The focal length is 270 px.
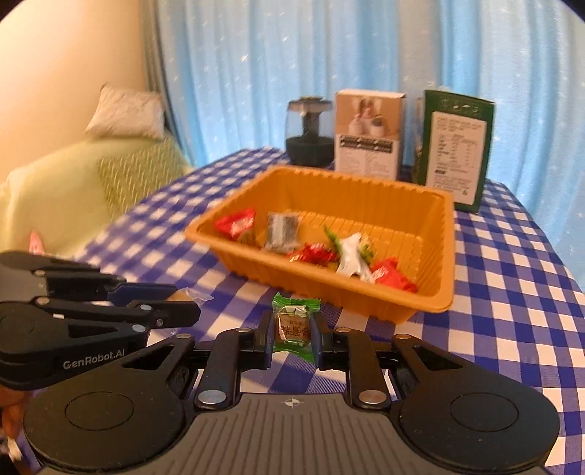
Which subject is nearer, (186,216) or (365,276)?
(365,276)

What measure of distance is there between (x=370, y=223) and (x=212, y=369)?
35.0cm

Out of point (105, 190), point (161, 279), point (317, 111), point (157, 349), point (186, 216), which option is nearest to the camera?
point (157, 349)

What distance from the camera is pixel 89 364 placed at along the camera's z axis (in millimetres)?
83

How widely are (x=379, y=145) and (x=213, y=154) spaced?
1.058 meters

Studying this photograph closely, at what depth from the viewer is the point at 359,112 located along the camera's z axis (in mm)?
476

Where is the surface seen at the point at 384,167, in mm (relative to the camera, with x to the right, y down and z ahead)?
(189, -174, 514)

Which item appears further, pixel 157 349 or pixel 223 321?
pixel 223 321

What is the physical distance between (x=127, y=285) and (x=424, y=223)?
0.350 meters

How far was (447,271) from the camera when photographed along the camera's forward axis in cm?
20.7

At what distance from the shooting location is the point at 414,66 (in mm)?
516

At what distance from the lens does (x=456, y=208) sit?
42.2cm

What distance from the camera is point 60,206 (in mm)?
909

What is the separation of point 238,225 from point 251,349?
23.5cm

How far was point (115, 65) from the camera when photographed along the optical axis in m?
1.081

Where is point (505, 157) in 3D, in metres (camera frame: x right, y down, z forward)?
(0.568, -0.255, 0.528)

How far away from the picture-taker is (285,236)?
1.122ft

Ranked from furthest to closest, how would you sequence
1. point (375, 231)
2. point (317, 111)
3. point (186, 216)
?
point (317, 111)
point (186, 216)
point (375, 231)

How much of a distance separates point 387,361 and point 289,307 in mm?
73

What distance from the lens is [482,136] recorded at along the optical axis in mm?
335

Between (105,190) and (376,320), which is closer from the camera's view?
(376,320)

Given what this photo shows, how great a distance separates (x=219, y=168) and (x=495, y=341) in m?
0.671

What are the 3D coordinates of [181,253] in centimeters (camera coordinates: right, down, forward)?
(-15.4, 0.1, 36.3)
